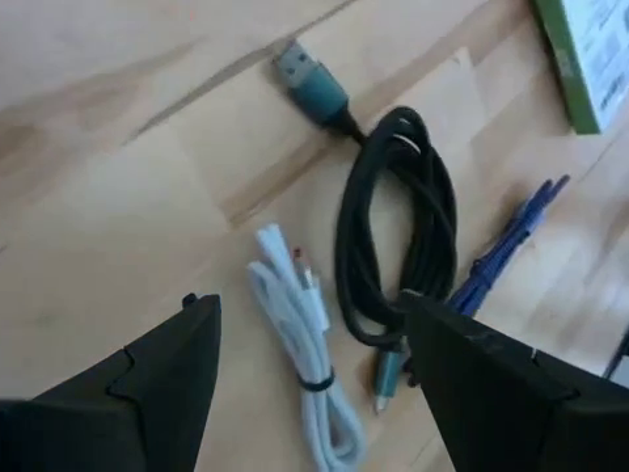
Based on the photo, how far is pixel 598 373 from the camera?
1.242 feet

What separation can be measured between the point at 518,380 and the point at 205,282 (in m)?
0.10

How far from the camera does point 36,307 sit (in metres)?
0.11

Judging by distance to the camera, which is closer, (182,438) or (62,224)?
(182,438)

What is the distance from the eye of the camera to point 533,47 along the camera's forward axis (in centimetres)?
25.5

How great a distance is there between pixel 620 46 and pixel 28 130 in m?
0.34

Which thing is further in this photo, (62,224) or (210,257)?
(210,257)

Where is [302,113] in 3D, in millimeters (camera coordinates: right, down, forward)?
(-5, -46, 159)

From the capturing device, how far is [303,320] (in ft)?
0.47

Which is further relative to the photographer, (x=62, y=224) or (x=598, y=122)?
(x=598, y=122)

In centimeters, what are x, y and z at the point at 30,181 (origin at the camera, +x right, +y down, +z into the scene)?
(-7.5, -1.4, 10.6)

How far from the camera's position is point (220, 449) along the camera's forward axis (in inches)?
5.97

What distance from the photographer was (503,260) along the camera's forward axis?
0.786 feet

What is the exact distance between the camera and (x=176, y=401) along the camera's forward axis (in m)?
0.07

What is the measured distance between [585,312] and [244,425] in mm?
303

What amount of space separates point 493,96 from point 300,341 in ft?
0.57

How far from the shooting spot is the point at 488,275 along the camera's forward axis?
0.23m

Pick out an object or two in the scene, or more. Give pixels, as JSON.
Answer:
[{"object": "black cable", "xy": [399, 249]}, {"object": "white cable", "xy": [303, 344]}]
